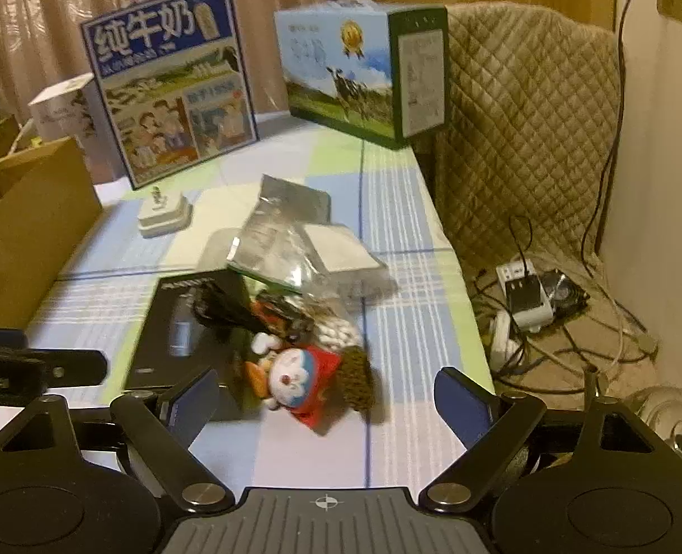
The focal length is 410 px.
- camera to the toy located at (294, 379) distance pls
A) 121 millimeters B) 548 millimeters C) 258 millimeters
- C
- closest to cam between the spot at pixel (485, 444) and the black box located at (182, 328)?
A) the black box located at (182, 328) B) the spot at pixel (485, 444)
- B
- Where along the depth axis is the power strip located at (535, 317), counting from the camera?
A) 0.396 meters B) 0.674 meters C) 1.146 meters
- B
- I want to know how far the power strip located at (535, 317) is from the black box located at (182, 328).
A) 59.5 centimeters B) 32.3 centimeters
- A
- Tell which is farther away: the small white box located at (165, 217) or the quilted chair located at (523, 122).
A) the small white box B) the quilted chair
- B
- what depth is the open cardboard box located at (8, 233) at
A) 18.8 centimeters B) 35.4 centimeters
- B
